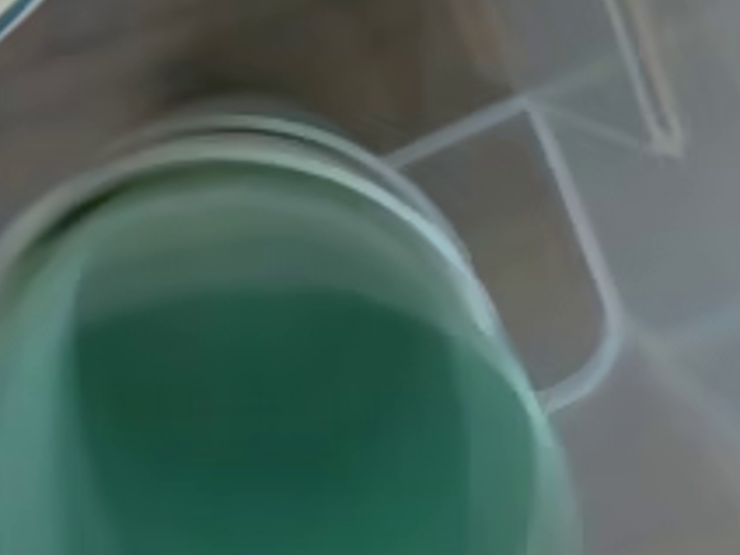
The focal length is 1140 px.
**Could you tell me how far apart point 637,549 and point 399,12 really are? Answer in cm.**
15.7

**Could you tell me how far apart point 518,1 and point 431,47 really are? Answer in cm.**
2.2

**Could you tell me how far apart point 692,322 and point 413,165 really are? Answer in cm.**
8.2

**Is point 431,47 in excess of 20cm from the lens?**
yes

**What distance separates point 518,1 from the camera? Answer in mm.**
254

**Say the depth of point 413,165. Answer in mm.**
265

